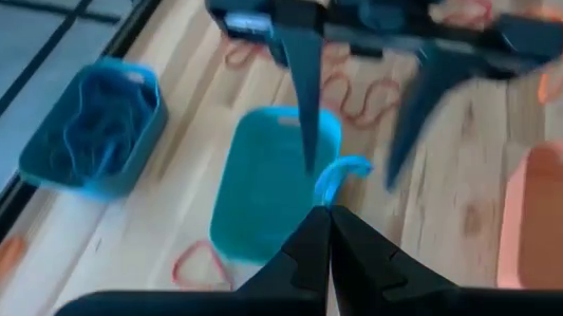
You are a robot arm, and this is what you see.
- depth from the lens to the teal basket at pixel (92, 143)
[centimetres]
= 38.3
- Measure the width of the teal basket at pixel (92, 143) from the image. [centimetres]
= 11.3
